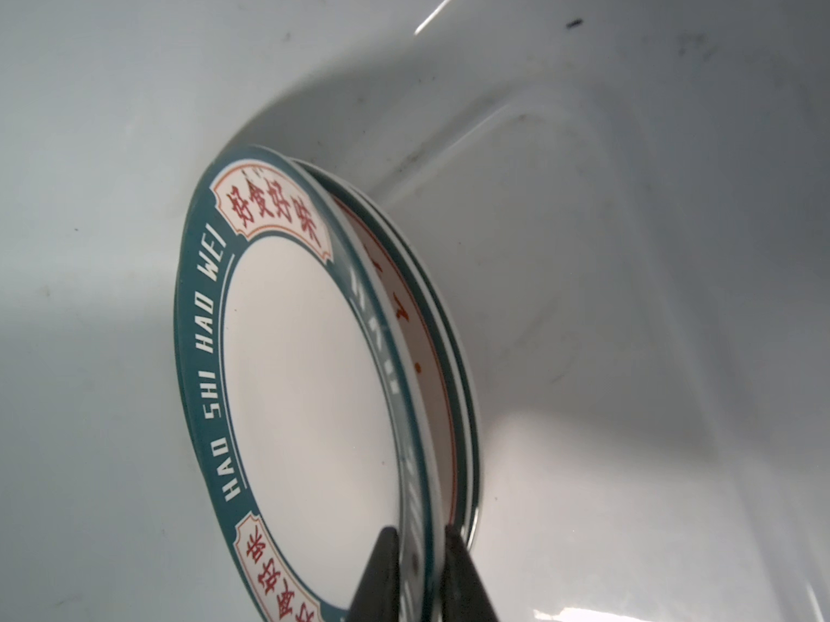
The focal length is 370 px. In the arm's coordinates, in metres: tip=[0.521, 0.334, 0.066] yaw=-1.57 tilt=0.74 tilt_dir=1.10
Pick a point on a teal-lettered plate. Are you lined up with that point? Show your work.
Teal-lettered plate: at (304, 411)
Spot straight below the gripper: (476, 482)
Offset right in the picture ~ -0.072 m
Offset up in the picture ~ 0.011 m
Picture right, in the arm's axes = (cos(yaw), sin(yaw)) = (cos(-1.57), sin(-1.57)) = (0.001, -1.000)
Picture up, in the arm's axes = (-sin(yaw), cos(yaw)) = (1.000, 0.001)
Move = offset right * picture right + offset up * picture up = -0.072 * (0.001, -1.000) + 0.011 * (1.000, 0.001) = (0.011, 0.072) m
Target = tip + move = (0.521, 0.334) + (0.011, 0.072) = (0.532, 0.406) m
Length of the move = sqrt(0.011**2 + 0.072**2) = 0.073 m
Lined up (within 0.02 m)? 0.073 >= 0.02, so no
